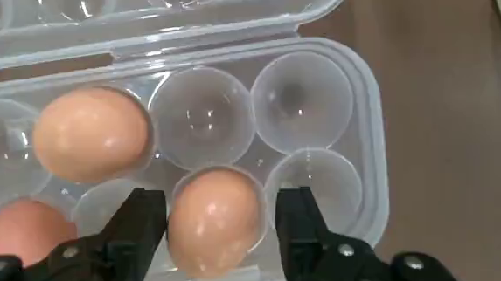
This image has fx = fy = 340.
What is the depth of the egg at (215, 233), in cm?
14.5
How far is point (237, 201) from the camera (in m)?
0.14
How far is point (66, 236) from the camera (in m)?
0.16
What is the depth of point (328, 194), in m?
0.17
